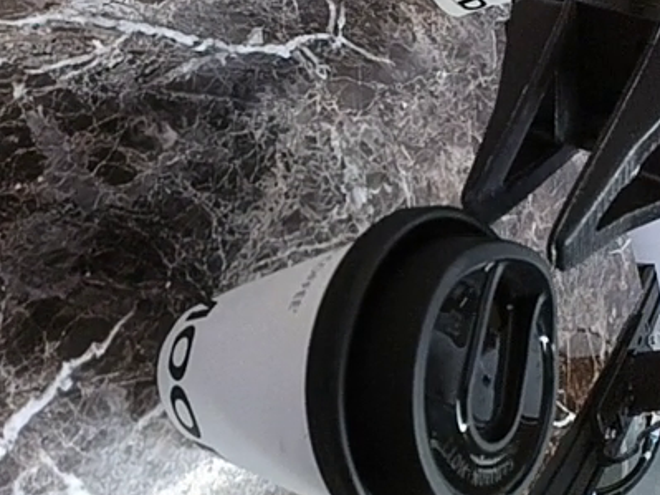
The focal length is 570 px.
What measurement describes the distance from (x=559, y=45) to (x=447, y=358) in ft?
0.361

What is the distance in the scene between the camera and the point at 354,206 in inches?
11.36

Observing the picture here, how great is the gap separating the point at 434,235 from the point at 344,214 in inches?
5.90

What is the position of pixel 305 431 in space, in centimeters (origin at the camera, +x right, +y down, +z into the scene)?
(-0.5, 3.9, 11.8)

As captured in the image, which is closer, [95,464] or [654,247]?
[95,464]

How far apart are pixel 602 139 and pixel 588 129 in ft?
0.199

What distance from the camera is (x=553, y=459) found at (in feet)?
1.312

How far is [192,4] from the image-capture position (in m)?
0.238

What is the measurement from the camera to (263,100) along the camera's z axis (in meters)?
0.258

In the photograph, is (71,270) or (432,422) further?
(71,270)

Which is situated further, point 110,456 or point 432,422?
point 110,456

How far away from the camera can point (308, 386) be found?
11.8 cm

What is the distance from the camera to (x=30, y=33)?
0.184m

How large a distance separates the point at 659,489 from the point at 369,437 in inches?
26.59

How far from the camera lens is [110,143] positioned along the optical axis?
0.203 meters

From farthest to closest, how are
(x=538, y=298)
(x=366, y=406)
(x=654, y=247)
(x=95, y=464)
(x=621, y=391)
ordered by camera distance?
(x=654, y=247) > (x=621, y=391) > (x=95, y=464) > (x=538, y=298) > (x=366, y=406)

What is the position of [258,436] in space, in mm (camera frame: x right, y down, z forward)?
(-18, 48, 137)

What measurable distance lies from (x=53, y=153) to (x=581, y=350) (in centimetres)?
43.9

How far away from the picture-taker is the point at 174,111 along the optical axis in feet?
0.736

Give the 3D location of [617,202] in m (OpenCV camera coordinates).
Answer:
(0.090, -0.014, 0.162)

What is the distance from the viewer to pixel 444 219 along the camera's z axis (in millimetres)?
139

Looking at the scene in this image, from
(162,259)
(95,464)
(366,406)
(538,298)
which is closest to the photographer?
(366,406)

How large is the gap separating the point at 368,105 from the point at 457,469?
0.758ft
